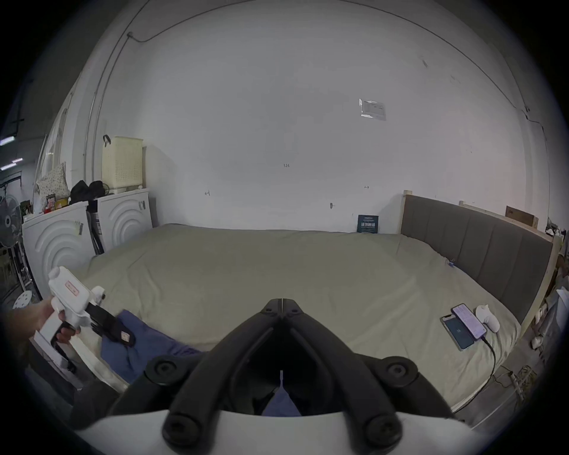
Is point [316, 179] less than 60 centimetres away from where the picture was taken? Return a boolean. False
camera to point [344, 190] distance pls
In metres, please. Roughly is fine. 1.16 metres
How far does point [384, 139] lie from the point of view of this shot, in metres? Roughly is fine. 1.03 metres
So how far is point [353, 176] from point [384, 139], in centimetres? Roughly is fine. 41 centimetres
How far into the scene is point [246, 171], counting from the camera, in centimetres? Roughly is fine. 119 centimetres
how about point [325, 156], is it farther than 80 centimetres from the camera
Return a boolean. True
